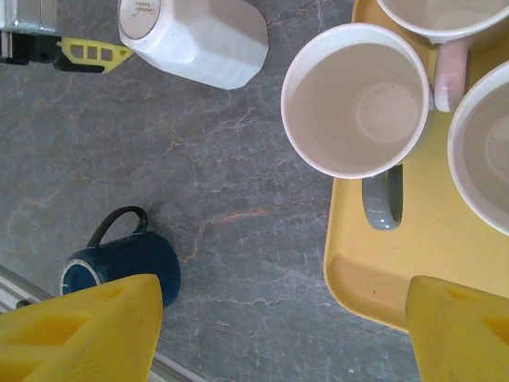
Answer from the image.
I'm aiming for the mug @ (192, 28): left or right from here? left
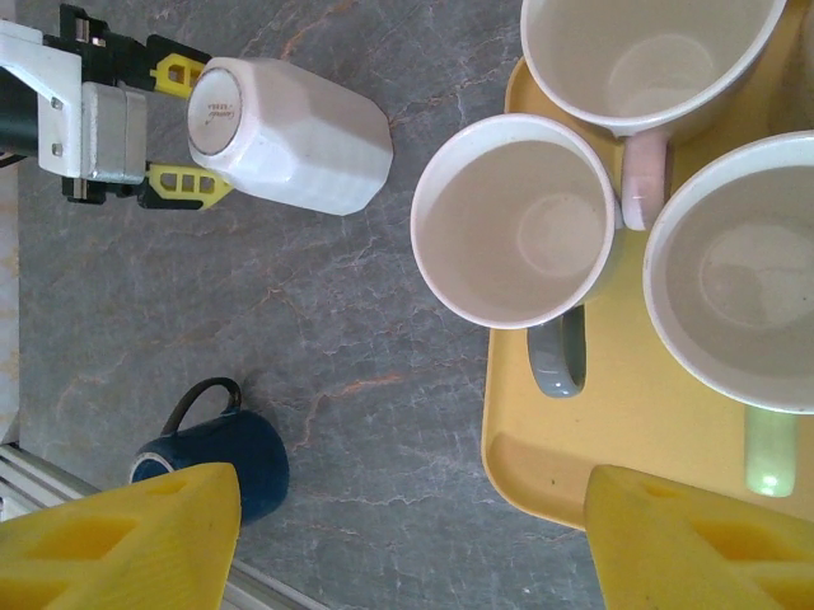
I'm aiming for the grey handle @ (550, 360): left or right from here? right
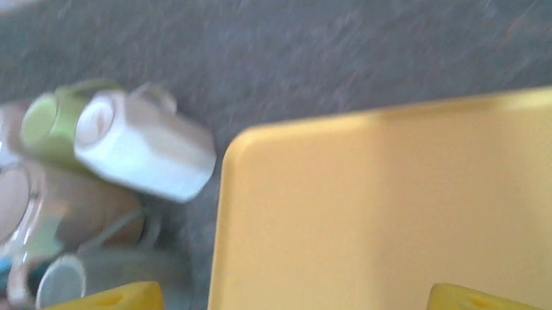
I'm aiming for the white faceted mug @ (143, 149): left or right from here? left
